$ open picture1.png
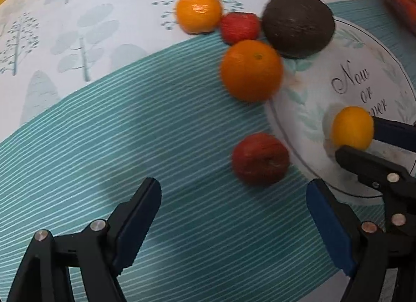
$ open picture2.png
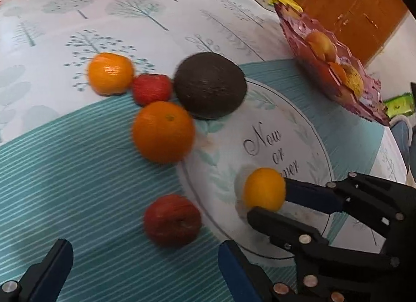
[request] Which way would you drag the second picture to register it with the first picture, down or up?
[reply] Up.
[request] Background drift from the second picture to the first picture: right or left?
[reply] Right.
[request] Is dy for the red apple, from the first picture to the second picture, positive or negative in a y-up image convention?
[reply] Negative.
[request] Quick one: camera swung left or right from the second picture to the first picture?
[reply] Left.
